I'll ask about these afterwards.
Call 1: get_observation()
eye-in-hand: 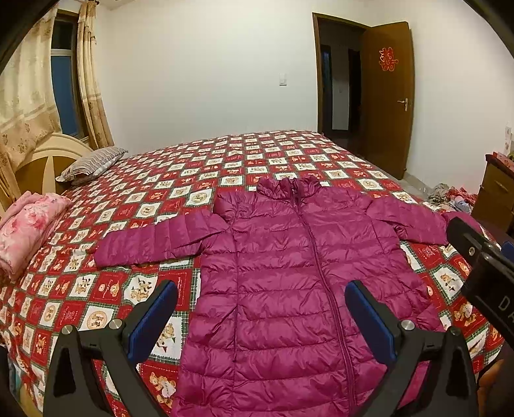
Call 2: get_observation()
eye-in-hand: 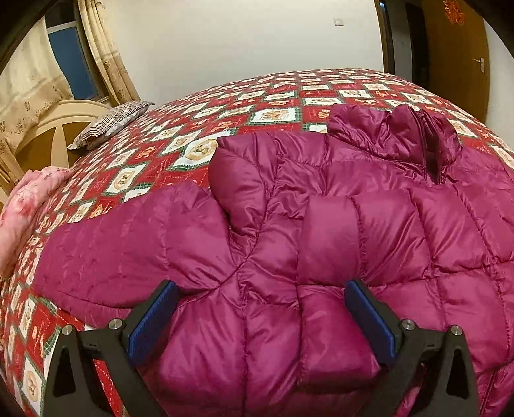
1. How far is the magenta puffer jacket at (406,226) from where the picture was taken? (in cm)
Close to 9.6 centimetres.
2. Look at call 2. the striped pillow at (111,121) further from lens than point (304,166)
yep
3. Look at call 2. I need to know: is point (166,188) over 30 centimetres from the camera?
nope
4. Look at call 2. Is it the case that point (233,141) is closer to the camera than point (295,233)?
nope
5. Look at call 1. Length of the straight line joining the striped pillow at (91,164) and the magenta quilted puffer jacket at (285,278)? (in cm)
About 150.9 centimetres apart.
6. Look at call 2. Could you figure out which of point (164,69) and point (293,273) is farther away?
Point (164,69) sits farther back.
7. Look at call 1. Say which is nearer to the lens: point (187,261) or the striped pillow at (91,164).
That's point (187,261).
